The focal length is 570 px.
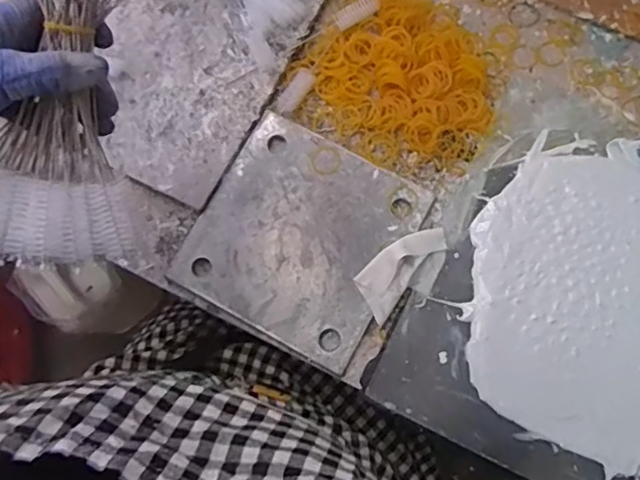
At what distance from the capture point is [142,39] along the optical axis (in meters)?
0.61

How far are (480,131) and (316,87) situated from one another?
174 millimetres

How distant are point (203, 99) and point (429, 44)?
9.40 inches

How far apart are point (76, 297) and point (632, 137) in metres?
0.93

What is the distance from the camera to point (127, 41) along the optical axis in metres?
0.61

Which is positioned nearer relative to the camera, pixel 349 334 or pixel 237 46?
pixel 349 334

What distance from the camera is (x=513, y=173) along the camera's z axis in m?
0.54

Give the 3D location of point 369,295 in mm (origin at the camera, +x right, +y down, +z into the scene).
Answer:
(47, 51, 540)

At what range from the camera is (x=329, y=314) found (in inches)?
21.45

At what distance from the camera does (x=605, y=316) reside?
510 mm

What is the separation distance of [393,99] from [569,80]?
0.609 feet

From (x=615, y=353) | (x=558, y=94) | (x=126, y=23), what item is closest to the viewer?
(x=615, y=353)

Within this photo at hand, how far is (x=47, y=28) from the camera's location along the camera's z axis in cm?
37.2

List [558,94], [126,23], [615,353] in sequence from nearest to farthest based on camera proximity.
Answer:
[615,353] → [558,94] → [126,23]

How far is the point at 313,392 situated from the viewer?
24.01 inches

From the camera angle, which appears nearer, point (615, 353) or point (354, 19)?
point (615, 353)

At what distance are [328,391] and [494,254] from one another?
0.22 meters

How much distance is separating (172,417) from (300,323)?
23.4 cm

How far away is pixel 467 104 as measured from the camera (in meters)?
0.55

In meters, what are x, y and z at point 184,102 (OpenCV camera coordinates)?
(-0.137, -0.142, 0.593)

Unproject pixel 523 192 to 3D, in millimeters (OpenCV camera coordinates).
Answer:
(197, -46, 537)

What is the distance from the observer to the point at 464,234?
0.54m

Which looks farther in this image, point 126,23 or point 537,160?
point 126,23
